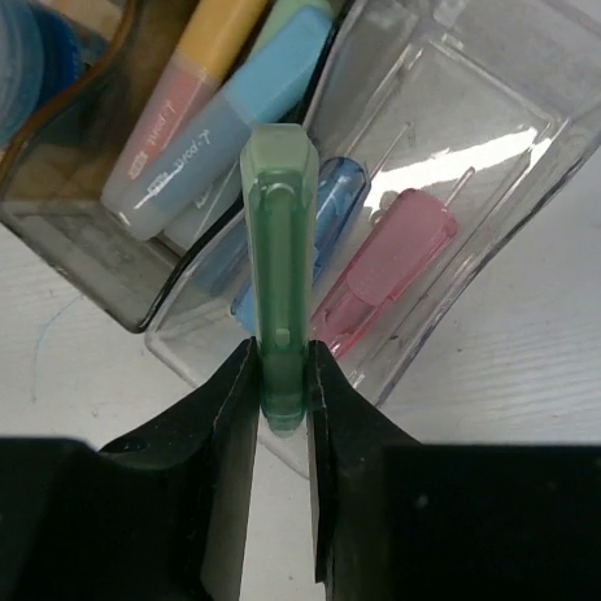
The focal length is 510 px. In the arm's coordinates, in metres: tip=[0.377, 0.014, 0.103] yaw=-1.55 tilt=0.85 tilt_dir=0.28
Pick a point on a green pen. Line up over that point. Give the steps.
Green pen: at (278, 159)
Going straight down, the gripper lands at: (337, 324)
Offset right in the picture: about 0.018 m (as if seen from straight overhead; perspective puts the point's pixel left of the landing spot)
Offset up in the picture: about 0.045 m
Picture right, in the arm's axes = (cos(yaw), sin(yaw)) = (cos(-1.55), sin(-1.55)) = (0.021, -1.000)
Picture up, in the arm's axes = (-sin(yaw), cos(yaw)) = (1.000, 0.021)
Move = offset right * picture right + offset up * picture up = 0.018 * (0.021, -1.000) + 0.045 * (1.000, 0.021) = (0.045, -0.017) m
New position = tip + move = (0.377, 0.014) + (0.045, -0.017) = (0.422, -0.003) m
Distance to move = sqrt(0.045^2 + (-0.017)^2) = 0.048 m
Lined up before the move (within 0.02 m)? 0.048 >= 0.02, so no
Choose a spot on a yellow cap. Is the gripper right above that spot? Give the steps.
Yellow cap: at (233, 3)
Going straight down, the gripper lands at: (337, 324)
Offset right in the picture: about -0.040 m
Offset up in the picture: about 0.130 m
Picture right, in the arm's axes = (cos(yaw), sin(yaw)) = (cos(-1.55), sin(-1.55)) = (0.021, -1.000)
Picture up, in the arm's axes = (-sin(yaw), cos(yaw)) = (1.000, 0.021)
Move = offset right * picture right + offset up * picture up = -0.040 * (0.021, -1.000) + 0.130 * (1.000, 0.021) = (0.129, 0.043) m
New position = tip + move = (0.377, 0.014) + (0.129, 0.043) = (0.506, 0.057) m
Distance to move = sqrt(0.129^2 + 0.043^2) = 0.136 m
Lined up (within 0.02 m)? 0.136 >= 0.02, so no
